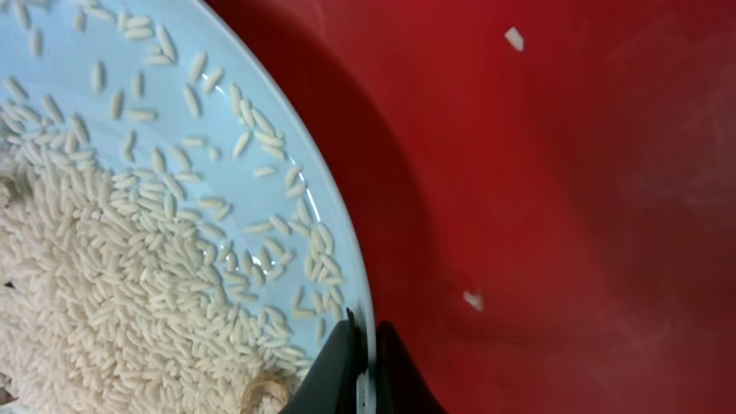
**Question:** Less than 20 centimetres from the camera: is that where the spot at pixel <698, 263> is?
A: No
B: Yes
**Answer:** B

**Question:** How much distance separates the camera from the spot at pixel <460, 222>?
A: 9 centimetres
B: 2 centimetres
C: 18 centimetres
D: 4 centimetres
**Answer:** A

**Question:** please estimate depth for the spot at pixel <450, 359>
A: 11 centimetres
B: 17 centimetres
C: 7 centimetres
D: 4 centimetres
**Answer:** A

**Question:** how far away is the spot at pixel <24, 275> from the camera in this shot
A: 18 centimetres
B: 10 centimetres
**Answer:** B

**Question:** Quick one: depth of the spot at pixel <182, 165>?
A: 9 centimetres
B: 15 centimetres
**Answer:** A

